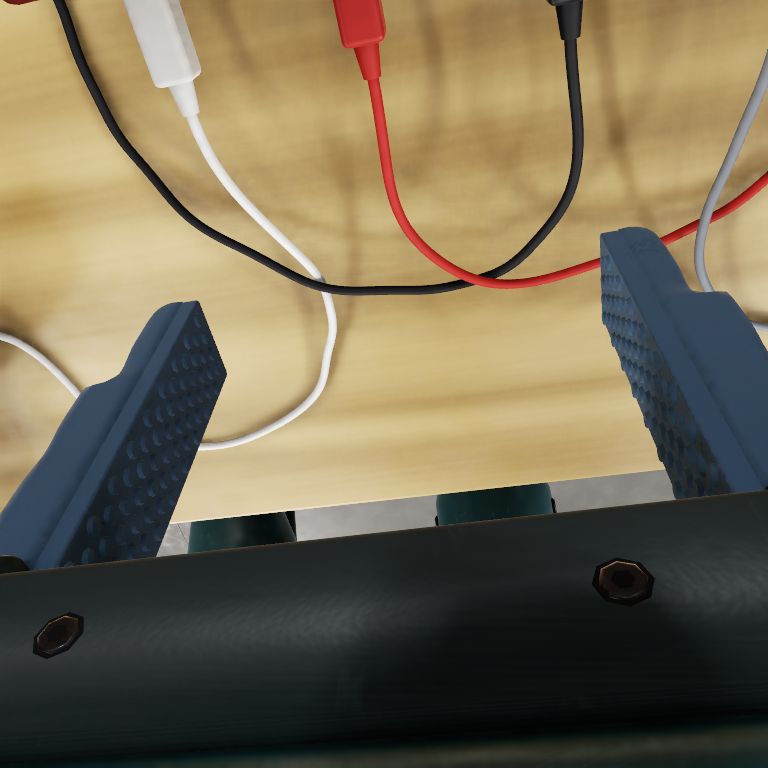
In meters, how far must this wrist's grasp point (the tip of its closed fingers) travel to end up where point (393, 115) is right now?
0.140

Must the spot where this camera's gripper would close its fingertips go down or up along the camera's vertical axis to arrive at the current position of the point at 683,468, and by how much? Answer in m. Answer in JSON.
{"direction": "down", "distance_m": 0.028}

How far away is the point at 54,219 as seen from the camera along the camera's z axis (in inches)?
11.61

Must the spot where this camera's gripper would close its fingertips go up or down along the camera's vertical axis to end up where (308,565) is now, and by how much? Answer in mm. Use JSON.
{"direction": "down", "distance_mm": 33}

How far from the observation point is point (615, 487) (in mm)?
1432

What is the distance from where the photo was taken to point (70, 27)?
0.250 metres

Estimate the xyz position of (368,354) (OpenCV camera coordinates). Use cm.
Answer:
(-0.7, -1.3, 32.6)

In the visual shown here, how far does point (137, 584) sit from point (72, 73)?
9.89 inches

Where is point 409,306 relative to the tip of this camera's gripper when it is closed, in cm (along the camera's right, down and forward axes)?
(0.8, -1.8, 15.9)

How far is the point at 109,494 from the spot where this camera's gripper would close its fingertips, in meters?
0.071

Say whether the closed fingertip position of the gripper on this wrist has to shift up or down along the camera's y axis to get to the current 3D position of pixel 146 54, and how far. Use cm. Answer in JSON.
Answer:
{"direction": "up", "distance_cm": 8.2}

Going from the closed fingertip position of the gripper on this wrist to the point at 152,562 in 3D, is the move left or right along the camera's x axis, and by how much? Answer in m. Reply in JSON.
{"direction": "left", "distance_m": 0.026}

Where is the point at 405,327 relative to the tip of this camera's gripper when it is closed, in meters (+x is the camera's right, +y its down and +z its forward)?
(0.006, -0.009, 0.165)

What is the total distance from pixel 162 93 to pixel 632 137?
17.5cm

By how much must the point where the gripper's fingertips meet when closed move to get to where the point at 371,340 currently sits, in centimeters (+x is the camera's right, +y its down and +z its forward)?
(-0.9, -0.3, 16.9)

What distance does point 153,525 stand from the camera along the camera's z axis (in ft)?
0.392

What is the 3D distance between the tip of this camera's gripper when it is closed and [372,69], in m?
0.102

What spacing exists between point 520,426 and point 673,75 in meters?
0.164

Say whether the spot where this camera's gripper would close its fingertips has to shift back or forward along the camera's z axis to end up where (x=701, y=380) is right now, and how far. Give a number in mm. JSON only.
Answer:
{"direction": "back", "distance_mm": 55}

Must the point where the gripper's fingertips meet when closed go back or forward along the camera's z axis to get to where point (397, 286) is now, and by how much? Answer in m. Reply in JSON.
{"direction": "forward", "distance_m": 0.129}
